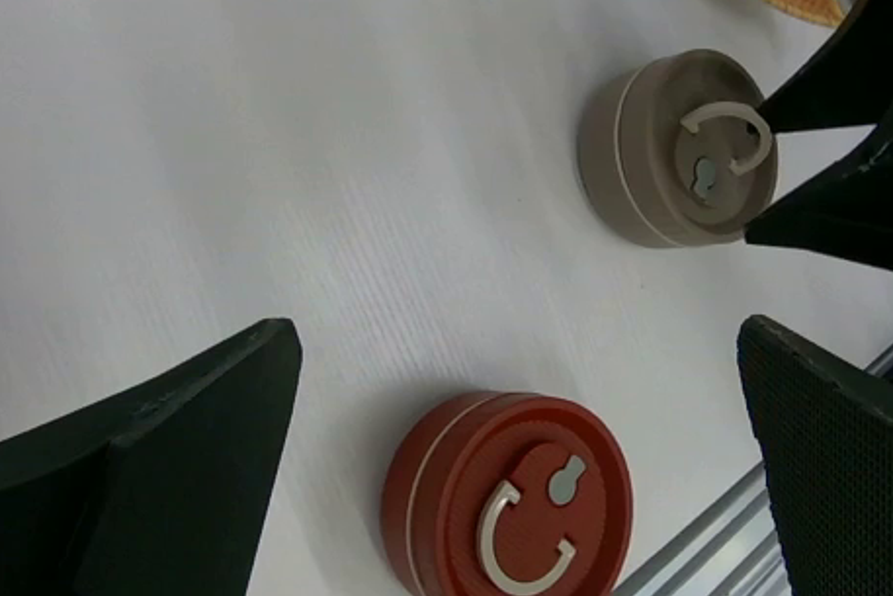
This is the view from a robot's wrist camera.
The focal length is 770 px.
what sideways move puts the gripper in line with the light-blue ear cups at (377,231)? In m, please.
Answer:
not in view
